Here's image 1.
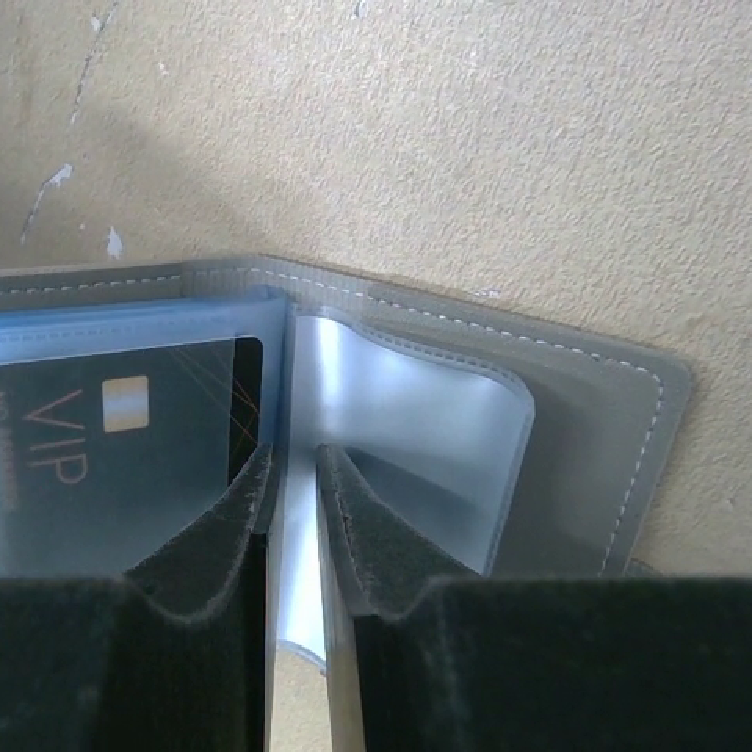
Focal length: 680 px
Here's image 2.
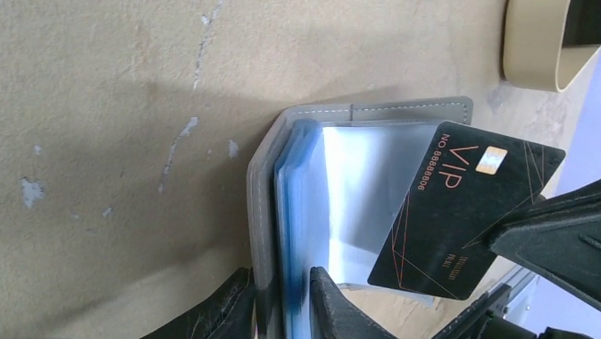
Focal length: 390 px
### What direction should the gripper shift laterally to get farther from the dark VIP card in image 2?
left

